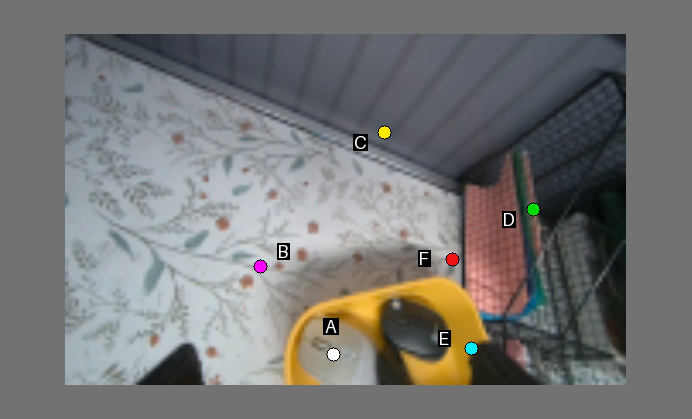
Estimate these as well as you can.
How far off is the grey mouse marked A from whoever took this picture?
30.5 cm.
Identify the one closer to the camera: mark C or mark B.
Mark B is the nearer one.
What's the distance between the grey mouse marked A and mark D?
Around 30.5 cm, point to point.
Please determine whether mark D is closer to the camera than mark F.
yes
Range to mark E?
The camera is 36.9 cm from mark E.
